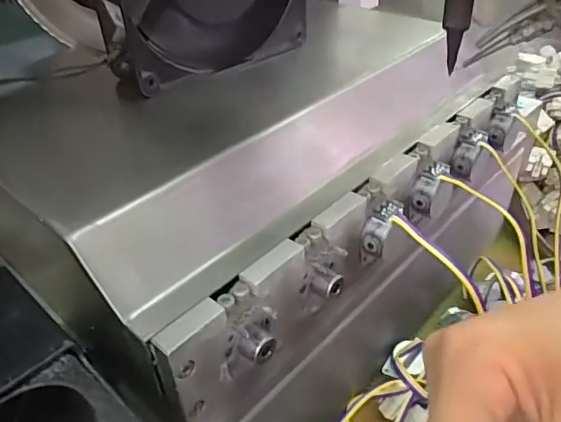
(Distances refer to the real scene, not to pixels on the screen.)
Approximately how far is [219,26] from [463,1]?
137mm

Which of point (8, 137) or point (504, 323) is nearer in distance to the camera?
point (504, 323)

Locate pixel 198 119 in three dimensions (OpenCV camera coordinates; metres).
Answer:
(-0.051, -0.057, 0.321)

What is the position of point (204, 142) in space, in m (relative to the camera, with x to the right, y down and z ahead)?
(-0.049, -0.044, 0.328)

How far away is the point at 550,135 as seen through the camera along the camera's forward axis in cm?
54.1

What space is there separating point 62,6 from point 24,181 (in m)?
0.130

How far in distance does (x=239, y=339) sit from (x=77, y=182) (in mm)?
180

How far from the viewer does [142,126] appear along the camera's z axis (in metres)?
0.321

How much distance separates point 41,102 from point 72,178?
4.9cm

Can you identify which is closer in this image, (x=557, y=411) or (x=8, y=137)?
(x=557, y=411)

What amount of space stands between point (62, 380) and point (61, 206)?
18.2 centimetres

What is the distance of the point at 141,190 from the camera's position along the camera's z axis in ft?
1.095

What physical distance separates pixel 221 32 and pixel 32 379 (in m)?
0.211

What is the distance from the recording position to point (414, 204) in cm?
27.6

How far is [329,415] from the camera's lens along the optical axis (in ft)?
1.055

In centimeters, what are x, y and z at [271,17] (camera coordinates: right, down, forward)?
(-0.6, -13.1, 34.8)

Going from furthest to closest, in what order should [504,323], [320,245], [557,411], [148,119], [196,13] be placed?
[148,119]
[196,13]
[320,245]
[504,323]
[557,411]

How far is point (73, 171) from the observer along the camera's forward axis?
32.2 centimetres

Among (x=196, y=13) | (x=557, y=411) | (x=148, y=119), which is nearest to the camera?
(x=557, y=411)

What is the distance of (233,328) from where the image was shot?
0.655 feet

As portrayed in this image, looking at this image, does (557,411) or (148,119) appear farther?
(148,119)

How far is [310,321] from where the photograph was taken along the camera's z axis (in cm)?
24.7

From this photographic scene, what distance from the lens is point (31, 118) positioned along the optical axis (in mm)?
307
